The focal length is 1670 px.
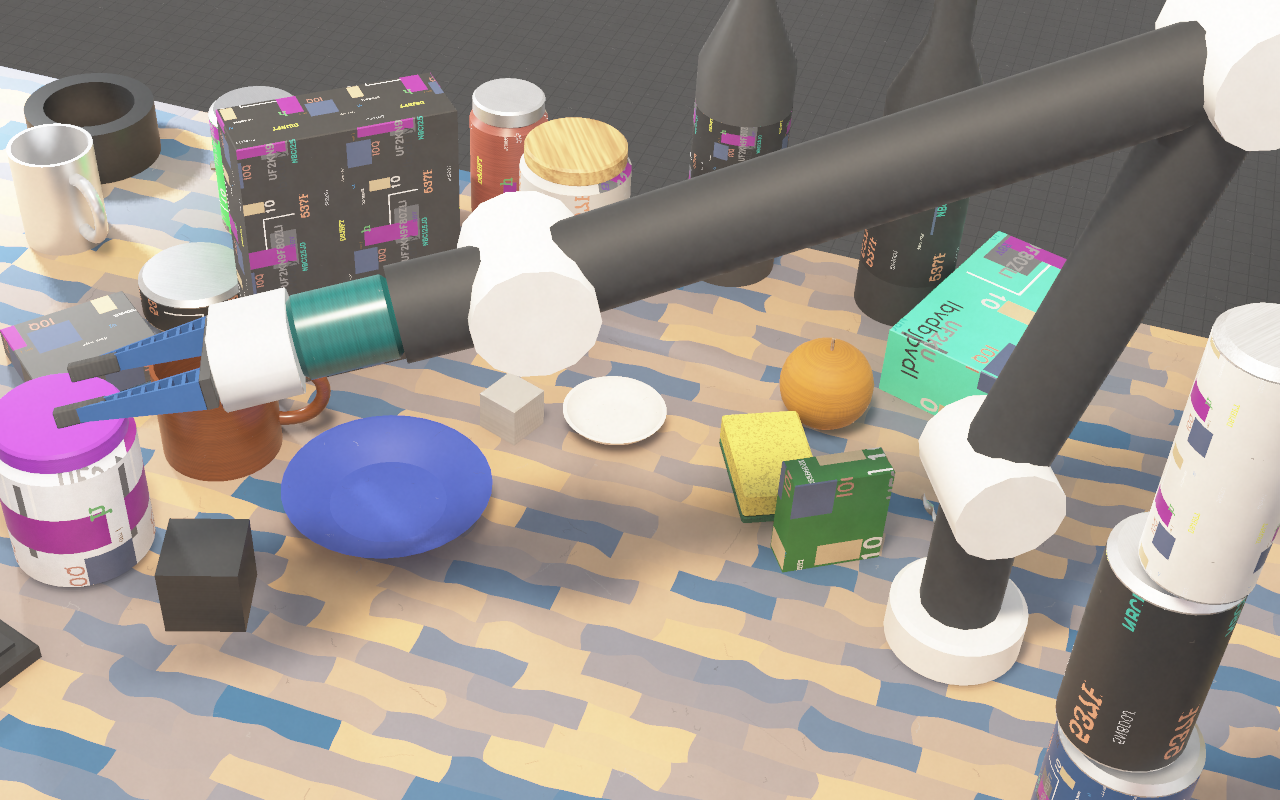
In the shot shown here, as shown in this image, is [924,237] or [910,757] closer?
[910,757]

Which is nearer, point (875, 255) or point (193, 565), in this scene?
point (193, 565)

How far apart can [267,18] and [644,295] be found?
2.865m

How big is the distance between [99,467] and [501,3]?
2.740 m

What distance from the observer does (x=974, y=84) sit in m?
1.215

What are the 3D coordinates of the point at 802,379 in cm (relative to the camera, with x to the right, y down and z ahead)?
(11.6, -1.5, 119.8)

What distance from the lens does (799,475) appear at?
42.37 inches

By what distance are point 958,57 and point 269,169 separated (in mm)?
492

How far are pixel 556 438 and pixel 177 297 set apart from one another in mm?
310

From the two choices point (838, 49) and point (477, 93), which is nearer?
point (477, 93)

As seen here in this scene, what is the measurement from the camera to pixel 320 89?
3297mm

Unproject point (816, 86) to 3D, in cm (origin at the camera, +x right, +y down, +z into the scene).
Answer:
(35.9, -63.8, 340.3)

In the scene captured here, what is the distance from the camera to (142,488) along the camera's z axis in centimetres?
107.3

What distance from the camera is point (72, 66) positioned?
10.884 feet

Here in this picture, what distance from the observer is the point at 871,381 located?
1.210m

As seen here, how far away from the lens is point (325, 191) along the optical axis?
115.1 cm

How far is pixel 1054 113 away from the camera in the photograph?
81.4cm
